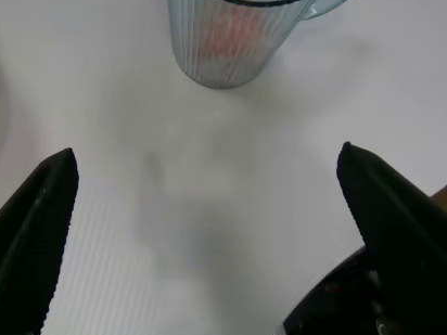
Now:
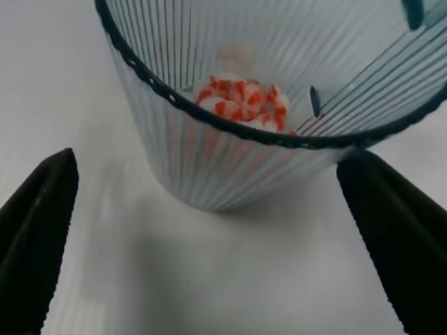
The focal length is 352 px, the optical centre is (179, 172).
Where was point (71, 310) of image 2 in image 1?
[127, 148]
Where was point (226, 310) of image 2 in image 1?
[226, 152]
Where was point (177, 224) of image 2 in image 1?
[196, 98]
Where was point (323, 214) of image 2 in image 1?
[296, 95]
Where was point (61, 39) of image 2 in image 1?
out of view
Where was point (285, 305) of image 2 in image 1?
[266, 151]
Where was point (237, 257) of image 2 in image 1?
[235, 120]
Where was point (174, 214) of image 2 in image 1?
[194, 91]
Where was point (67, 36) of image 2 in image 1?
out of view
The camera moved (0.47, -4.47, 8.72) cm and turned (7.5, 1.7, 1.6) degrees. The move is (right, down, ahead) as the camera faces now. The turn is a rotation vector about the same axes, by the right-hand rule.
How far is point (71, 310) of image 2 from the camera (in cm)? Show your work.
Match in image 1: (127, 148)
Lens distortion: small
Without the rotation = (127, 148) rotated by (-7.5, -1.7, -1.6) degrees = (116, 196)
Disparity in y = 196 - 310 = -114 px
Pixels from centre = 196 - 172 = 24 px
Depth = (focal length * move down - pixels from centre * move ahead) / disparity = (352 * (-4.47) - 24 * 8.72) / (-114) = (-1573.44 - 209.28) / (-114) = -1782.72 / (-114) = 15.6 cm
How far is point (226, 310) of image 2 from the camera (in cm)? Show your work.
Match in image 1: (226, 152)
Lens distortion: small
Without the rotation = (226, 152) rotated by (-7.5, -1.7, -1.6) degrees = (216, 197)
Disparity in y = 197 - 310 = -113 px
Pixels from centre = 197 - 172 = 25 px
Depth = (focal length * move down - pixels from centre * move ahead) / disparity = (352 * (-4.47) - 25 * 8.72) / (-113) = (-1573.44 - 218) / (-113) = -1791.44 / (-113) = 15.9 cm
